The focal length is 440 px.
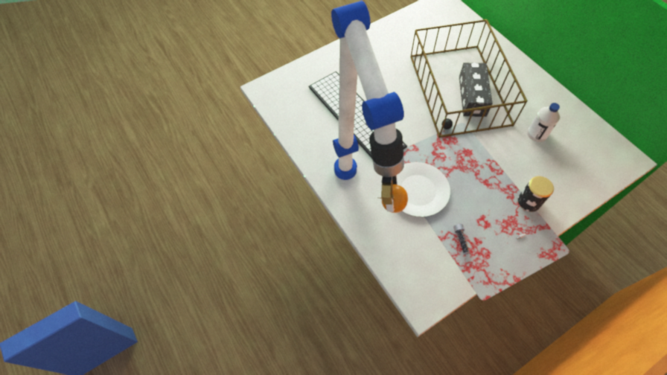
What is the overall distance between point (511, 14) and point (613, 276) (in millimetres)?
1303

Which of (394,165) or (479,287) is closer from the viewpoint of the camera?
(394,165)

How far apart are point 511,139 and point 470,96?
0.21 m

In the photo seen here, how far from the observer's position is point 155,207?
7.531ft

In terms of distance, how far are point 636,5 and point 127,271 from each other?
226.8 cm

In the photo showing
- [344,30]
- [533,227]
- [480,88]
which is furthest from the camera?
[480,88]

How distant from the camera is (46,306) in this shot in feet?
6.75

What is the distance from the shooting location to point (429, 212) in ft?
4.63

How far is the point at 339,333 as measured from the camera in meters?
1.97

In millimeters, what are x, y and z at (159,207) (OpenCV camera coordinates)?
(-905, 103, 2297)

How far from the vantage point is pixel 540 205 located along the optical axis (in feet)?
4.54

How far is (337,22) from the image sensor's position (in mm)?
912

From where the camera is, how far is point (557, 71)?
166.2 cm

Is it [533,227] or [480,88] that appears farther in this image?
[480,88]

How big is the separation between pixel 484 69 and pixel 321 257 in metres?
1.11

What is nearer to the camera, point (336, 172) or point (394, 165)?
point (394, 165)

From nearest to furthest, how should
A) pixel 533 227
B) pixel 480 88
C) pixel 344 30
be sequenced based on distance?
pixel 344 30 < pixel 533 227 < pixel 480 88

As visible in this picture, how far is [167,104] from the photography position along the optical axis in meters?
2.63

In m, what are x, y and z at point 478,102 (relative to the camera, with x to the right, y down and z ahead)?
(0.507, -0.299, 1.545)

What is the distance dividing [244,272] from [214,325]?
0.27 m

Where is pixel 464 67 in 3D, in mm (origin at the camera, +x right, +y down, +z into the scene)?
(484, -443, 1626)

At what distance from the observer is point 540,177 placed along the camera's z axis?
53.40 inches

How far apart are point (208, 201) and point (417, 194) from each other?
49.81 inches
